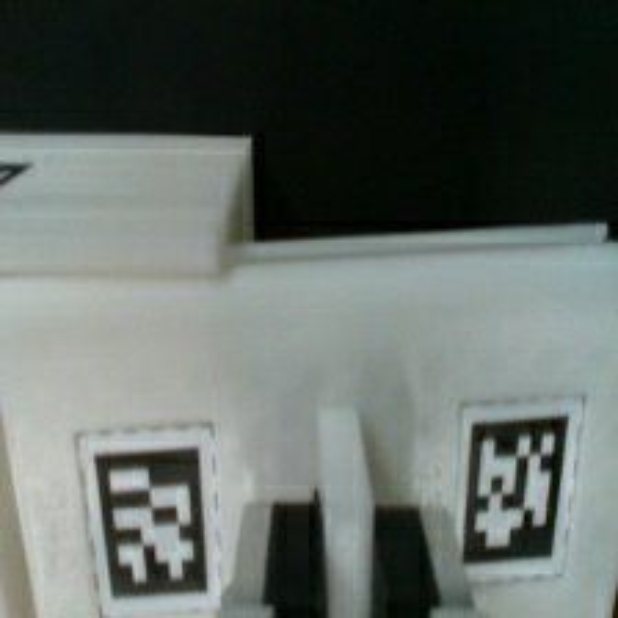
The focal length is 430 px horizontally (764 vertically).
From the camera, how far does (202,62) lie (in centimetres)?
12.6

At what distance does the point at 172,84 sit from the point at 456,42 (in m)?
0.082

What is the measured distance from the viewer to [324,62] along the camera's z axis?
0.415 ft

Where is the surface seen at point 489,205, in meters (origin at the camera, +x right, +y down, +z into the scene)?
(0.055, -0.017, 0.136)

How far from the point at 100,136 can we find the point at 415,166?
9.4cm

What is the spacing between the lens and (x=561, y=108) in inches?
5.12

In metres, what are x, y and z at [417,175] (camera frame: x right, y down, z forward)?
(0.032, -0.022, 0.133)

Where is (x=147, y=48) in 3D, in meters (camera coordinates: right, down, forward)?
(-0.047, -0.041, 0.125)

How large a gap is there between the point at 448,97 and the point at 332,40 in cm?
3.6

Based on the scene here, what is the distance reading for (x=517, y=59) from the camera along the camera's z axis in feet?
0.417

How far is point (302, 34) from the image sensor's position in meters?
0.125

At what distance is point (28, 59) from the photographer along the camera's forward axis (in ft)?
0.409

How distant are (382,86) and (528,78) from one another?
0.140 feet

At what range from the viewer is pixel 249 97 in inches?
5.04

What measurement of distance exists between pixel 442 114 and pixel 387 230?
0.082ft

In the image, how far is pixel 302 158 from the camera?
0.132 metres

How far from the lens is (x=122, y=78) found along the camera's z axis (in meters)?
0.126

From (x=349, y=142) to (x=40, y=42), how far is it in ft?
0.294
